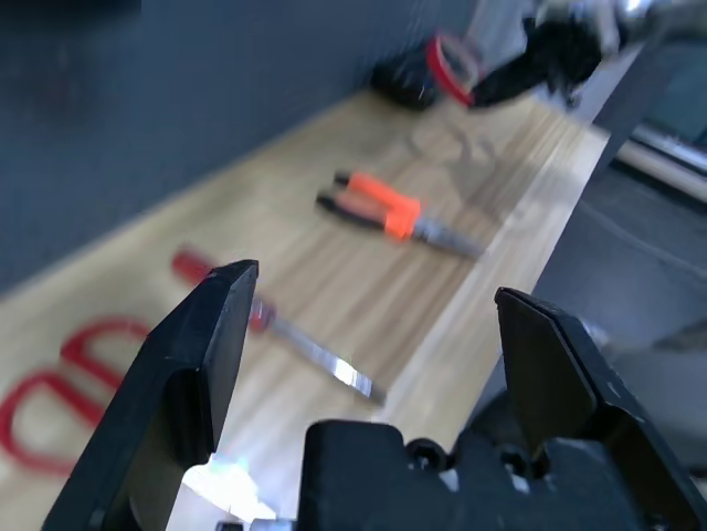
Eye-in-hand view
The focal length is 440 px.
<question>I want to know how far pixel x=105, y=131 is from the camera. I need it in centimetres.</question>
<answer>roughly 28.6 centimetres</answer>
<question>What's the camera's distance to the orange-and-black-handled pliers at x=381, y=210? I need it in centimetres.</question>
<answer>roughly 40.1 centimetres</answer>
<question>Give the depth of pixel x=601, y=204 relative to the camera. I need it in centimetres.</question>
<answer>roughly 145.5 centimetres</answer>
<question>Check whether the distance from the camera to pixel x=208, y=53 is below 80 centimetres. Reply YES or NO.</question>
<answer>YES</answer>
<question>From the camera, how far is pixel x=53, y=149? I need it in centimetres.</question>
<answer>roughly 26.2 centimetres</answer>
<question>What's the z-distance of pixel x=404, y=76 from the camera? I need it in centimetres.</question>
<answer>roughly 52.1 centimetres</answer>
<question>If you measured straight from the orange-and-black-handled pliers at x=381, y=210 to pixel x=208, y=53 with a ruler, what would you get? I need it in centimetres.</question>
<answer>roughly 19.0 centimetres</answer>
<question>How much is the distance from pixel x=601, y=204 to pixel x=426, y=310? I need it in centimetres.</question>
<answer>roughly 139.3 centimetres</answer>
